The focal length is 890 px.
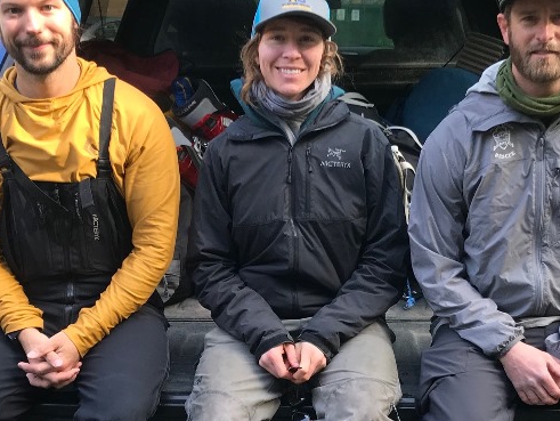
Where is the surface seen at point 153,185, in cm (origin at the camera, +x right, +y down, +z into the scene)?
(-38, -7, 268)

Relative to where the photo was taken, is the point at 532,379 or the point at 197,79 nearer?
the point at 532,379

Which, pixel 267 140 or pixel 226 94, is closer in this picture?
pixel 267 140

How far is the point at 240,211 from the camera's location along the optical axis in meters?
2.68

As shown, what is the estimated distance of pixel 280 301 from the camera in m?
2.65

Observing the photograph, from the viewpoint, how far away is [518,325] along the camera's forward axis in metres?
2.47

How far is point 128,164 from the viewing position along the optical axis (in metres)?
2.67

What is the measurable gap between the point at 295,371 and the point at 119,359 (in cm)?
51

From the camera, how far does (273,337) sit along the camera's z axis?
2.47 metres

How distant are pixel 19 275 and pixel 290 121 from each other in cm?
94

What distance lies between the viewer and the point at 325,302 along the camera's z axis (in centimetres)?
267

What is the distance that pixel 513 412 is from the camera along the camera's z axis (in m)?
2.36

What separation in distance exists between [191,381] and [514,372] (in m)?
0.93

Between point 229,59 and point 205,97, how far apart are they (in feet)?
3.37

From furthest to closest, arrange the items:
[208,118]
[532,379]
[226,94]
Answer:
[226,94]
[208,118]
[532,379]

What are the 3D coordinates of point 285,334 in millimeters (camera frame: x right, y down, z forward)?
(16, 350, 2489)

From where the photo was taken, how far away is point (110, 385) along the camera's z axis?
7.91 ft

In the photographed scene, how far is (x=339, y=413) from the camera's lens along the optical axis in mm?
2303

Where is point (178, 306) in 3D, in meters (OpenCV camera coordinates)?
(-0.36, 0.34, 3.12)

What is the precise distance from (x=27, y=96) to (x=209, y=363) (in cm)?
98

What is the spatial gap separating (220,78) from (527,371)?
283 cm

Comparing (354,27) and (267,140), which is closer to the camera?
(267,140)

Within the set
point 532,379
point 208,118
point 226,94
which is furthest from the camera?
point 226,94
